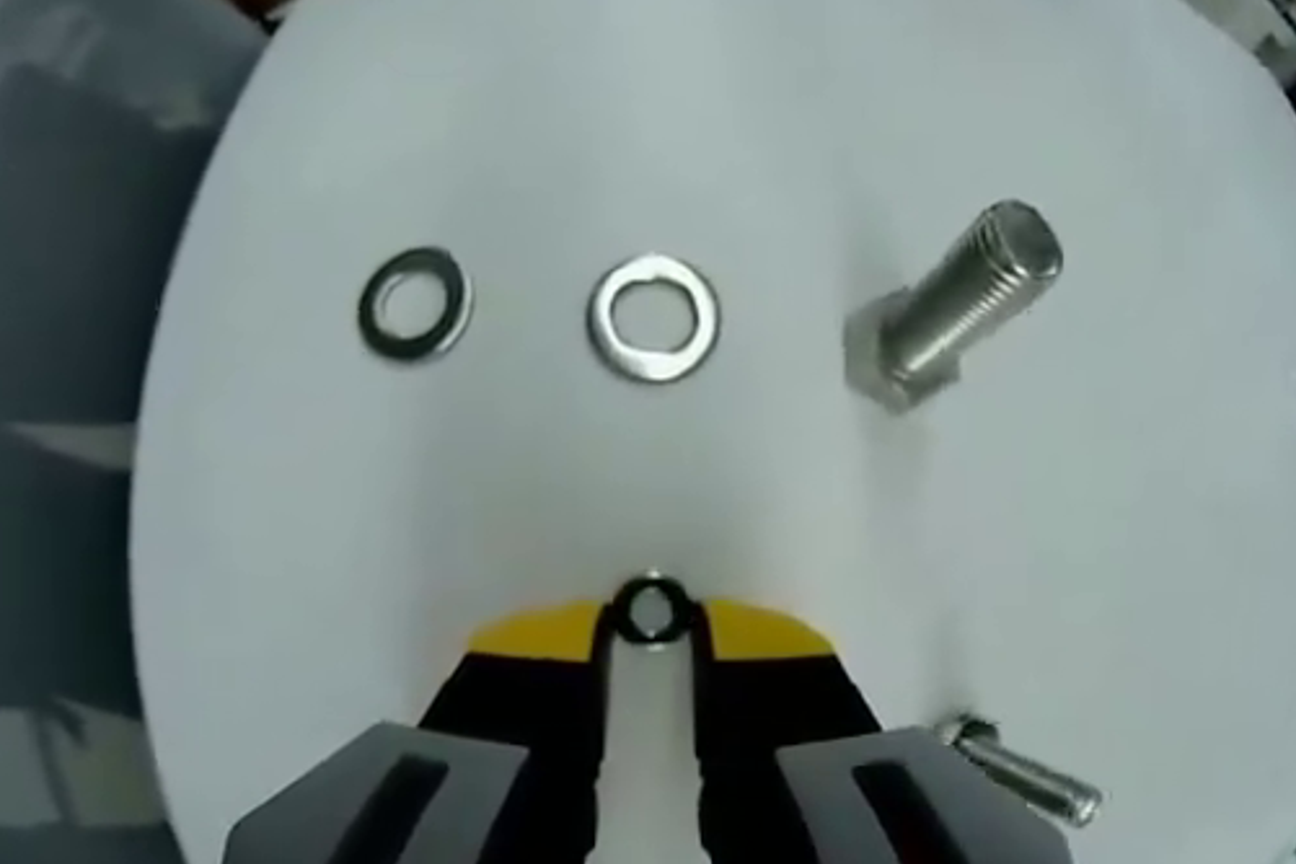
| true width of the small washer at pixel (640, 363) | 34 mm |
| measured depth of the large bolt at pixel (909, 337) | 116 mm |
| the small washer at pixel (640, 363) observed depth | 139 mm |
